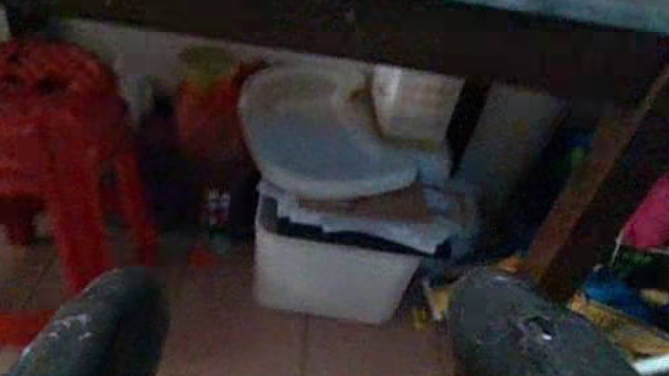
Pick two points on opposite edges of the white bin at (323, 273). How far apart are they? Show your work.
Physical size ≈ 28.3 cm
Endpoints: (256, 247), (397, 303)
Apparent size = sqrt((397 - 256)^2 + (303 - 247)^2) = 152 px
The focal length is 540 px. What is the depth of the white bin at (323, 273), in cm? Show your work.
Distance from the camera = focal length * physical size / apparent size = 540 * 28.3 / 152 = 100.5 cm
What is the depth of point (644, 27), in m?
0.465
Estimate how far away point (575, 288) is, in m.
0.700
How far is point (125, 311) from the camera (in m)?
0.079
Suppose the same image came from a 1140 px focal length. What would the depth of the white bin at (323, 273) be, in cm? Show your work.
Distance from the camera = focal length * physical size / apparent size = 1140 * 28.3 / 152 = 212.2 cm
